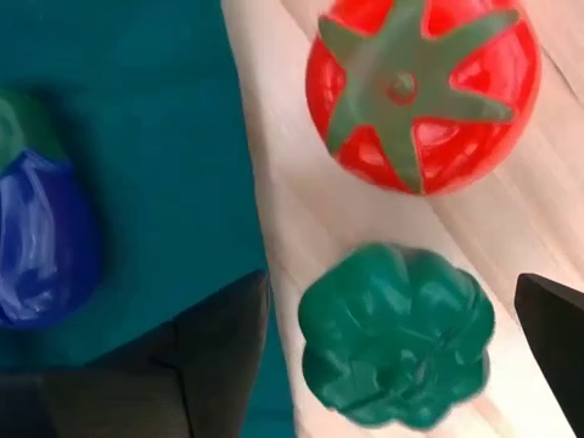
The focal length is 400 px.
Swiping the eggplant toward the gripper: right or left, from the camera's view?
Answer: right
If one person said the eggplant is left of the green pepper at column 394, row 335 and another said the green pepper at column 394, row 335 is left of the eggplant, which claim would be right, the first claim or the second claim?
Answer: the first claim
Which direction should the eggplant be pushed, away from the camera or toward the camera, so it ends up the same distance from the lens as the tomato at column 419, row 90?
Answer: toward the camera
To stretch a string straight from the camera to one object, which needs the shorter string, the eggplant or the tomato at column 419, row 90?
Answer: the tomato
